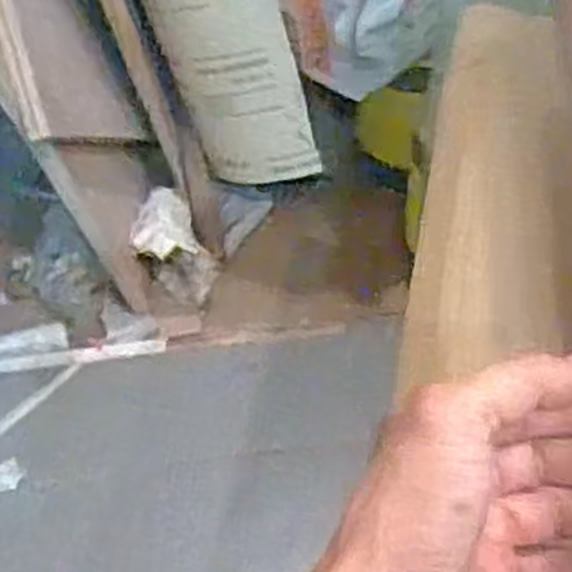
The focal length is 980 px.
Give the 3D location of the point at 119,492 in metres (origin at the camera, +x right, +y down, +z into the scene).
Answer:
(-0.156, 0.194, 0.941)

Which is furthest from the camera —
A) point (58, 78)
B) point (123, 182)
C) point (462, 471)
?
point (123, 182)

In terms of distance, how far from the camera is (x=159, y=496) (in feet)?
3.091

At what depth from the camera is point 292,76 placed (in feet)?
3.581

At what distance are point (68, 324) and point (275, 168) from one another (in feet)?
0.953

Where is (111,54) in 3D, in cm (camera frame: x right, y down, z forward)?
(-18.7, -24.9, 105.5)

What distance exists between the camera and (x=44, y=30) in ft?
3.082

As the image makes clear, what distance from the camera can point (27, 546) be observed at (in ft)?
3.021

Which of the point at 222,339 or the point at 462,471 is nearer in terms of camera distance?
the point at 462,471

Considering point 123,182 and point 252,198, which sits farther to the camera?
point 252,198

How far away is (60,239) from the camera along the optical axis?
1187mm

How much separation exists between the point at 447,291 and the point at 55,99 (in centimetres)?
59.6

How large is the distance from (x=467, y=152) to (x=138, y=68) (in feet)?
2.172

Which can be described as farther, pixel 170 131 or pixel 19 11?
pixel 170 131

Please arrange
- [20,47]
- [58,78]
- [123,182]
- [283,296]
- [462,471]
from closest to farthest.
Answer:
[462,471], [20,47], [58,78], [123,182], [283,296]

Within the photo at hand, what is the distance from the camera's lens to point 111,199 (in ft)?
3.445

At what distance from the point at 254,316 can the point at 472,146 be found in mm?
644

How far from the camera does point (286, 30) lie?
1.061 meters

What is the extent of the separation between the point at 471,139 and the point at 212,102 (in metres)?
0.641

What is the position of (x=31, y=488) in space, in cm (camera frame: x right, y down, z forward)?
(-24.2, 19.3, 95.9)

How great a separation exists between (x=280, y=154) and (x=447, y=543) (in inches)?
34.08

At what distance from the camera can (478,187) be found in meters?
0.514

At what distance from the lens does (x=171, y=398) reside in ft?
3.212
